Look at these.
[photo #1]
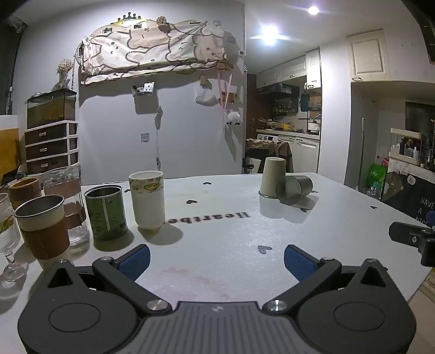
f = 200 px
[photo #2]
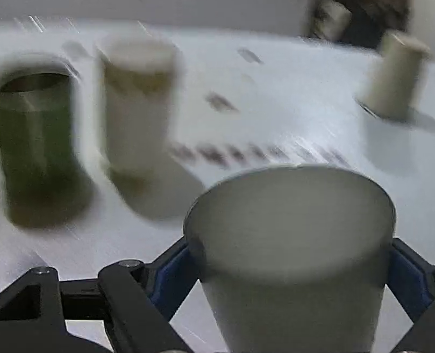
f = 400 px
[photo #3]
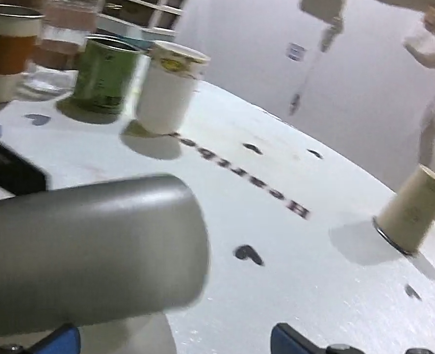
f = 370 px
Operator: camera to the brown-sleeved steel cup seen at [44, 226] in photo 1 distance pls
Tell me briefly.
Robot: It's about 17.8 cm away.
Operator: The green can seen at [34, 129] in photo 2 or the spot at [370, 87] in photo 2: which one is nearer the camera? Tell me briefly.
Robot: Should be the green can seen at [34, 129] in photo 2.
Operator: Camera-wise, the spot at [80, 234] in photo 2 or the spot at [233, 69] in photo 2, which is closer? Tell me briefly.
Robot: The spot at [80, 234] in photo 2.
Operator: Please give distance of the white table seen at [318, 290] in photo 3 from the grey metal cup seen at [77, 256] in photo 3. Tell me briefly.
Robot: Around 21.5 cm.
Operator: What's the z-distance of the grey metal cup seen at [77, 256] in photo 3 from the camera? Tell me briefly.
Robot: Maybe 12.3 cm.
